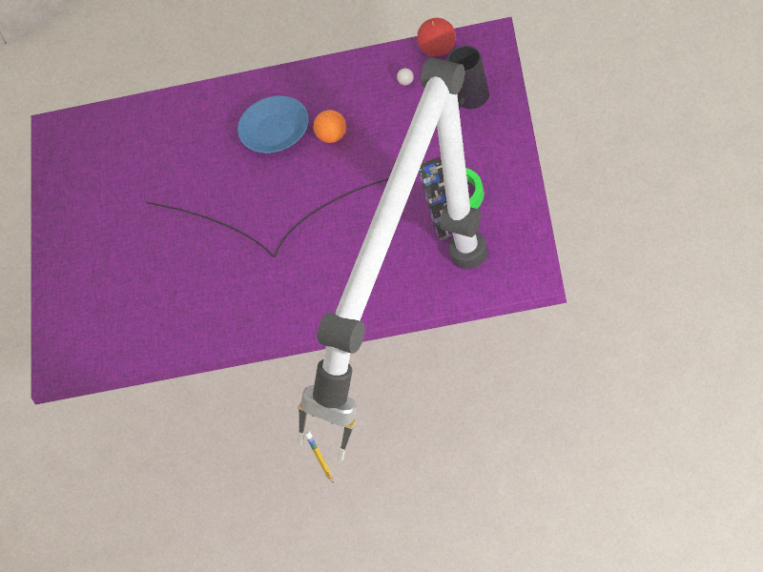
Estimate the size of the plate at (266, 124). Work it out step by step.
Actual size ≈ 13.9 cm
Edges: (238, 124), (307, 124)
Apparent size = 307 - 238 = 69 px
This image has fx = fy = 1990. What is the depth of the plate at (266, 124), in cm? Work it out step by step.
Distance from the camera = focal length × actual size / apparent size = 1990 × 13.9 / 69 = 400.9 cm
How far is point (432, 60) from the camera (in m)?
3.31
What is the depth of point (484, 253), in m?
3.62
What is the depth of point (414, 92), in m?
3.90
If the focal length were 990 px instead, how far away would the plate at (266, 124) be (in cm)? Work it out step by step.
Distance from the camera = focal length × actual size / apparent size = 990 × 13.9 / 69 = 199.4 cm
